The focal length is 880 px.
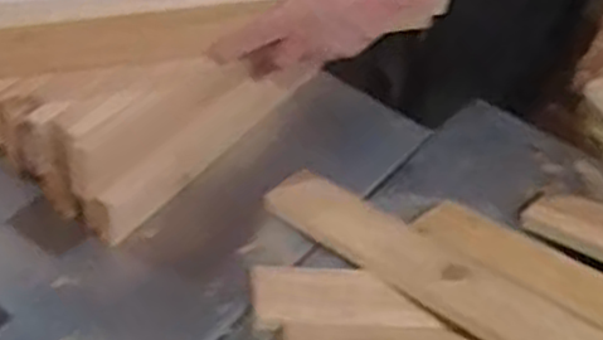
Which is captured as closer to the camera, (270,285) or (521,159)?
(270,285)

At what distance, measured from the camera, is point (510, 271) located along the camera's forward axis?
83.4 cm

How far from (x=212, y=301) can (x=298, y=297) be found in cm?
8.1

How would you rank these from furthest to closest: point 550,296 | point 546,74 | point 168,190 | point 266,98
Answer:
1. point 546,74
2. point 266,98
3. point 168,190
4. point 550,296

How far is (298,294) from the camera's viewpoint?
2.667 feet

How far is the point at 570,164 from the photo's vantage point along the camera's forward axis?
3.352ft

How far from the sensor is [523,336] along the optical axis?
0.763 m

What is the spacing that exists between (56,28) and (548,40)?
81.2cm

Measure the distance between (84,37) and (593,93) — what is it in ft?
1.922

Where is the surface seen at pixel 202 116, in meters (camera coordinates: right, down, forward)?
(-0.102, -0.054, 0.891)

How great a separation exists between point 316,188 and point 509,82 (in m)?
0.585

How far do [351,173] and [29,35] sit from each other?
14.51 inches

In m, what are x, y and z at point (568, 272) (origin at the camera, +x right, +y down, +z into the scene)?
(0.245, 0.096, 0.840)

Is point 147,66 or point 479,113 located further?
point 479,113

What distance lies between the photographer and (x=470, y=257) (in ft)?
2.802

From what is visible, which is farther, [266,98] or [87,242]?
[266,98]

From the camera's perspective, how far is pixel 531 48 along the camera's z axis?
1362mm

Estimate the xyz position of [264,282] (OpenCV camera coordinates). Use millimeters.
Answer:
(-35, 106, 822)

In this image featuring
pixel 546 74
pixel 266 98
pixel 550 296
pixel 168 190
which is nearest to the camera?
pixel 550 296

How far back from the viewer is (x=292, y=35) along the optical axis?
2.849 feet

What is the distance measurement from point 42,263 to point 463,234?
41.4 cm

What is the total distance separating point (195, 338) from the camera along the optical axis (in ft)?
2.569

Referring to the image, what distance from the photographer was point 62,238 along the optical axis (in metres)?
0.837
